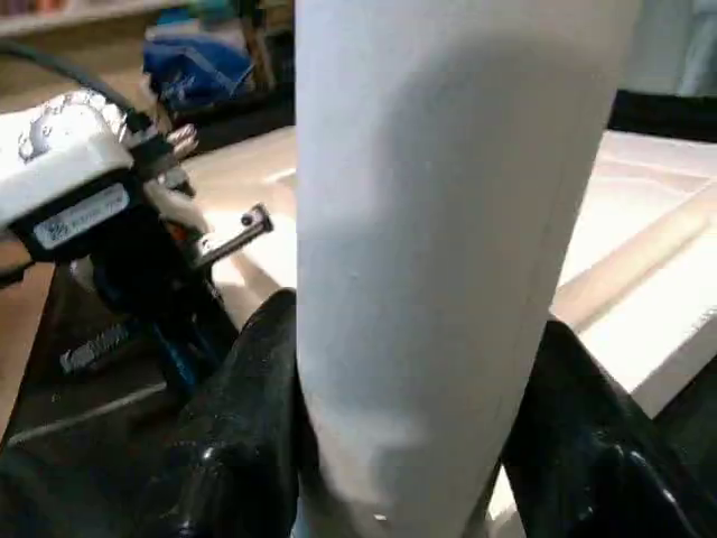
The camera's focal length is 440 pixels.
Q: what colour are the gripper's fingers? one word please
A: black
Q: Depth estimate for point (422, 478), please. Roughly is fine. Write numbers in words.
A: three inches
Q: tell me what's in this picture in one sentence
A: a close-up of a large pale cylinder-like object between two dark gripper fingers, with a robotic device on the left and a light surface and some clutter behind.
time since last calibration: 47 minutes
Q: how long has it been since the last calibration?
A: it's been 47 minutes since the last calibration.
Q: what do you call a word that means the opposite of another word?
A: it's called an antonym.
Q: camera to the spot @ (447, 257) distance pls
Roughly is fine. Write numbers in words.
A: two inches
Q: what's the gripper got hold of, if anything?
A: it seems to be holding a big, smooth, whitish cylinder-like object.
